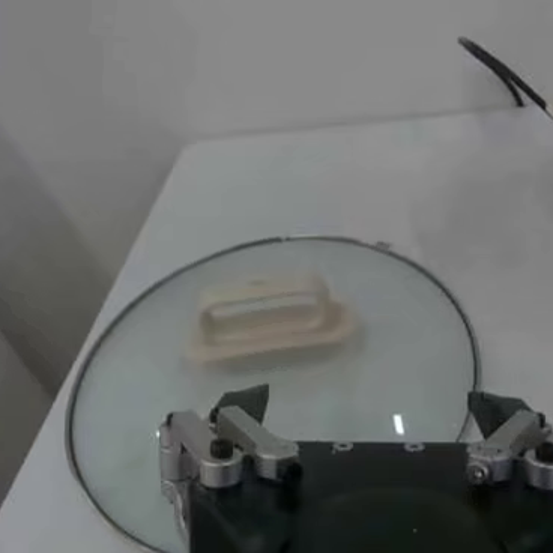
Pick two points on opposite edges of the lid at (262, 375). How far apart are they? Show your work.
Physical span ≈ 28.8 cm
Opposite edges: (70, 455), (453, 298)
Apparent span = √((453 − 70)² + (455 − 298)²) = 414 px
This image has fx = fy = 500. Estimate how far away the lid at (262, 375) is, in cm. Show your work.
Distance = focal length × physical span ÷ apparent span = 500 × 28.8 ÷ 414 = 34.8 cm
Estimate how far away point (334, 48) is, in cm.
60.6
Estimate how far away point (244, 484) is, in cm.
14.5
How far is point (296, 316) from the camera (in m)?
0.333
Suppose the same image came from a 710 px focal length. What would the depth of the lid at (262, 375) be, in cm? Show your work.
Distance = focal length × physical span ÷ apparent span = 710 × 28.8 ÷ 414 = 49.4 cm
